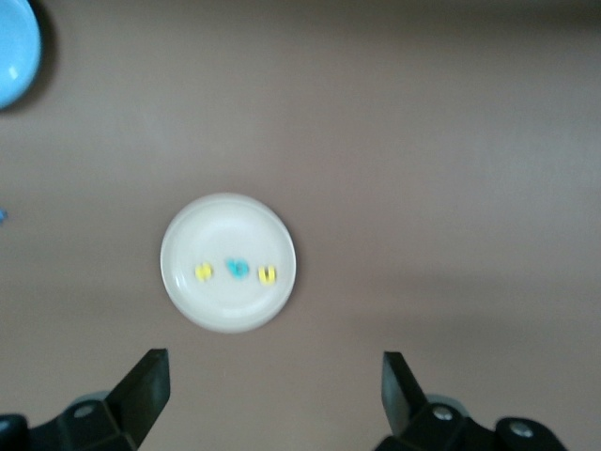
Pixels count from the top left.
**Question:** Let me check the distance from the spot at pixel 192,198 to the spot at pixel 128,154.
(A) 42 centimeters
(B) 12 centimeters
(C) 22 centimeters
**Answer:** B

**Question:** What is the distance between the camera and the spot at pixel 316,76?
(A) 37 centimeters
(B) 19 centimeters
(C) 52 centimeters
(D) 26 centimeters
**Answer:** C

**Question:** The spot at pixel 553,318 from the spot at pixel 195,27, distance?
(A) 119 centimeters
(B) 23 centimeters
(C) 69 centimeters
(D) 40 centimeters
**Answer:** C

**Question:** Find the depth of the spot at pixel 553,318.
(A) 55 centimeters
(B) 25 centimeters
**Answer:** A

**Question:** Depth reading at the spot at pixel 202,110?
(A) 102 centimeters
(B) 199 centimeters
(C) 53 centimeters
**Answer:** C

**Question:** Tell me the distance from the camera to the spot at pixel 192,198.
(A) 92 centimeters
(B) 54 centimeters
(C) 157 centimeters
**Answer:** B

